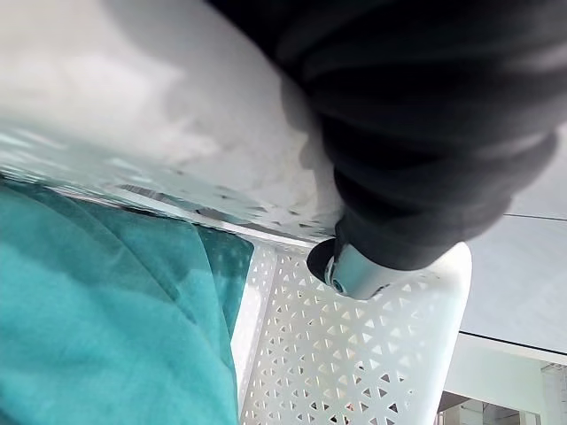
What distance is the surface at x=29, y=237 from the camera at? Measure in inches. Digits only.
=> 3.9
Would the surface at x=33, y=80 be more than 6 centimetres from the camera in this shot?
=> no
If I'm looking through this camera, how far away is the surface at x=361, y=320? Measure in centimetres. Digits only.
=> 20.1
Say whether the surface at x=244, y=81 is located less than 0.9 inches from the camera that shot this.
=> no
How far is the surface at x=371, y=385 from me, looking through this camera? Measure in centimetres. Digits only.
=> 18.7
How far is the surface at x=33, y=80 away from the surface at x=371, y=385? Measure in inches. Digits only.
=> 8.7
